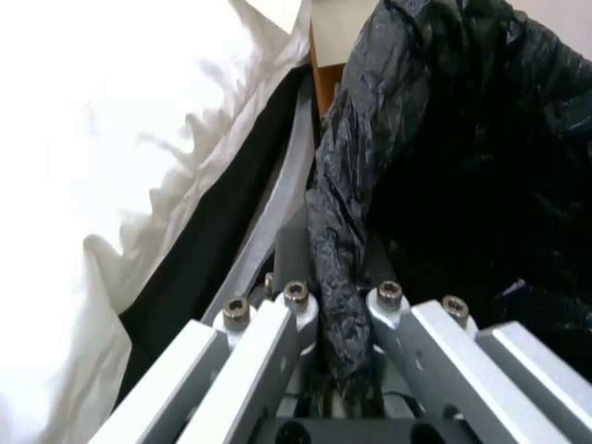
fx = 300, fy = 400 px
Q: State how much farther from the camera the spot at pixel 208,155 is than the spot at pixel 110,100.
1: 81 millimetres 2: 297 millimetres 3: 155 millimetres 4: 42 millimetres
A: 3
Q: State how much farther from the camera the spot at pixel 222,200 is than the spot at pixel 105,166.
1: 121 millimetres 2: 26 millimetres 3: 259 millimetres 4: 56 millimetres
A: 3
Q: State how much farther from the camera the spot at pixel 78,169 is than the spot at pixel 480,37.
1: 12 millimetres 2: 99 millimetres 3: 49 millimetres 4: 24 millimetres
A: 2
